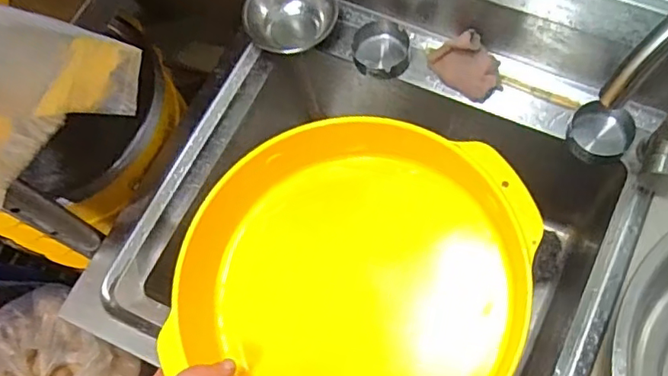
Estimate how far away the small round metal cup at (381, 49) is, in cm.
74.7
